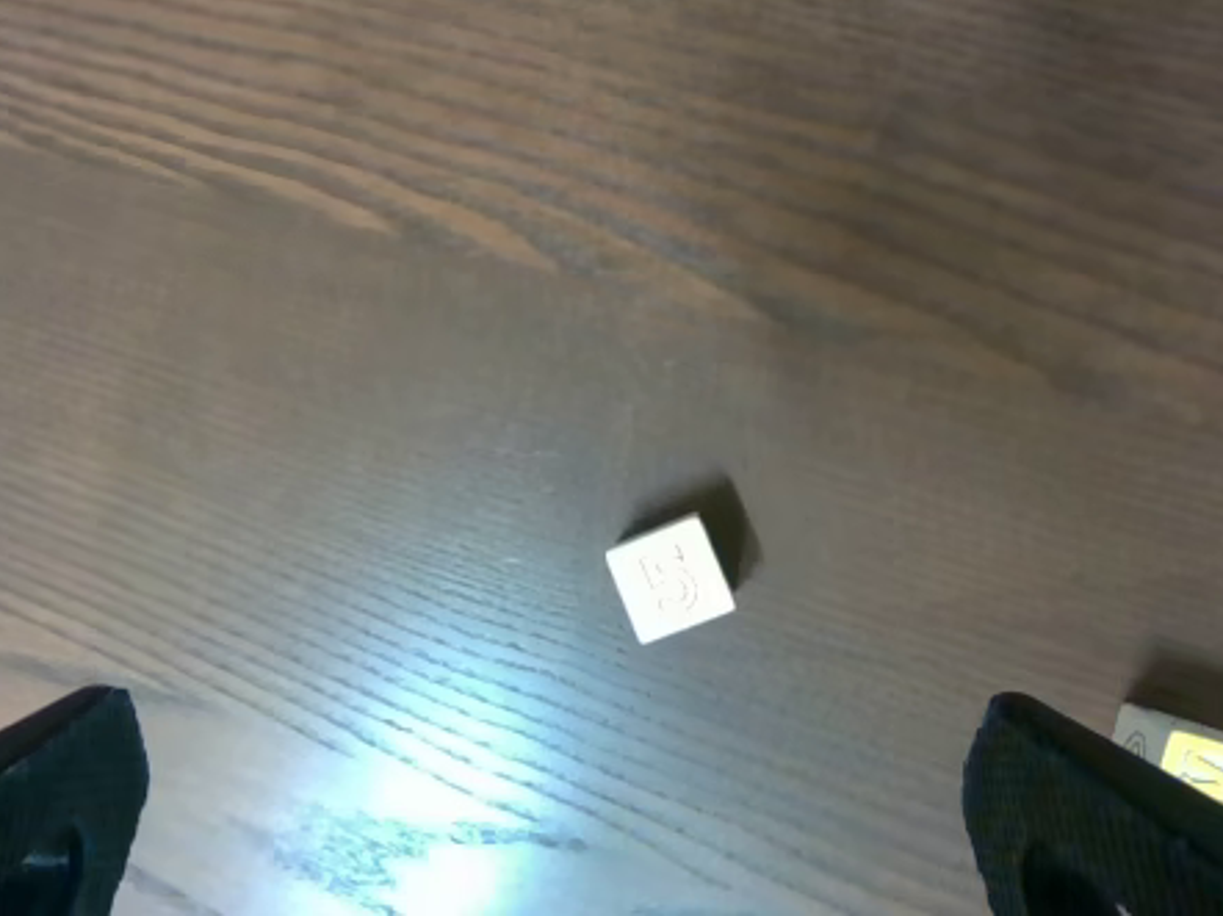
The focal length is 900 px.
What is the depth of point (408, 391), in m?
0.321
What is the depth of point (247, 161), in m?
0.338
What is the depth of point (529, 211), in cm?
31.7
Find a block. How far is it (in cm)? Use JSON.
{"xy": [670, 582], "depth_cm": 27.0}
